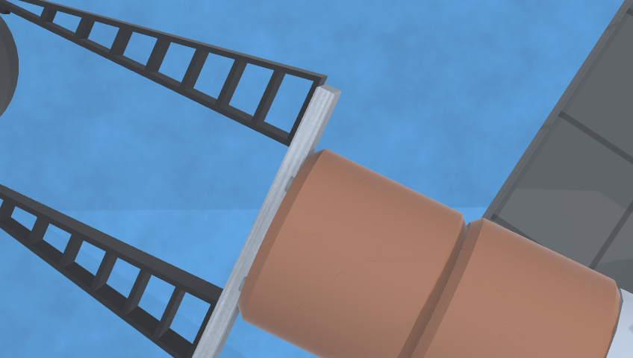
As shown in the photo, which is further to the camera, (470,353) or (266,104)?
(266,104)

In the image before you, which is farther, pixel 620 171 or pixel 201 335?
pixel 620 171

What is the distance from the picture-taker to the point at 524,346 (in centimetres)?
36.8

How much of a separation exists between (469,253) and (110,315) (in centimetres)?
118.7

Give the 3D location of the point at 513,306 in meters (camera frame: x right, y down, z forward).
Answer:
(0.056, 0.037, 0.371)

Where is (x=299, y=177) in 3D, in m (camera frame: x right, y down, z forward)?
(-0.005, 0.000, 0.384)

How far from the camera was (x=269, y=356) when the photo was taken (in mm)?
1521

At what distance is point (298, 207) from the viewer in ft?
1.235

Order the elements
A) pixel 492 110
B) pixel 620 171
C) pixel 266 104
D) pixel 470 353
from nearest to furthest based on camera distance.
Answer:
pixel 470 353 → pixel 266 104 → pixel 620 171 → pixel 492 110

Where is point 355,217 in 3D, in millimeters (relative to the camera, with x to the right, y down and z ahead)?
(11, 11, 377)

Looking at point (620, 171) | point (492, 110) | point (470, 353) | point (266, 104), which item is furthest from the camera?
point (492, 110)

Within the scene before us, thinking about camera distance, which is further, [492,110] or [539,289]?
[492,110]

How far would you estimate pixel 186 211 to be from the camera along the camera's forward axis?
151.9cm

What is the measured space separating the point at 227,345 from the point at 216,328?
1.134 m

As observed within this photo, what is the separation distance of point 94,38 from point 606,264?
104.1 cm

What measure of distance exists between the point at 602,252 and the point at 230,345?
3.249 ft

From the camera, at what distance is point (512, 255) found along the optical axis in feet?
1.249

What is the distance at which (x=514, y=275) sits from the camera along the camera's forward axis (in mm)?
376

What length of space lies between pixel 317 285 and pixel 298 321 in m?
0.015

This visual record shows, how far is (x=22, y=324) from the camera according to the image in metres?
1.521

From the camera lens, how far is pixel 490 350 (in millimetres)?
369

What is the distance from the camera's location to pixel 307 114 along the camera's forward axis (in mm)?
389

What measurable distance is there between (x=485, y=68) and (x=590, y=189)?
0.958 meters
